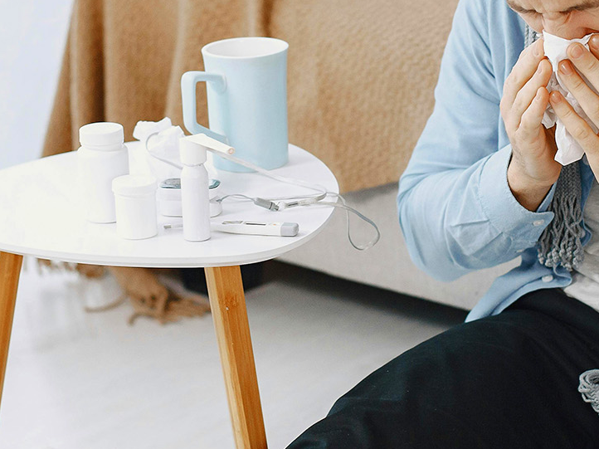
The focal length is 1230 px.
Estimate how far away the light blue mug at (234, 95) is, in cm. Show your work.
Edge pixels: (265, 37), (265, 168)
Actual span ≈ 13.6 cm
Span in pixels = 168 - 37 = 131 px
Depth = focal length · actual span / span in pixels = 1230 · 13.6 / 131 = 127.7 cm
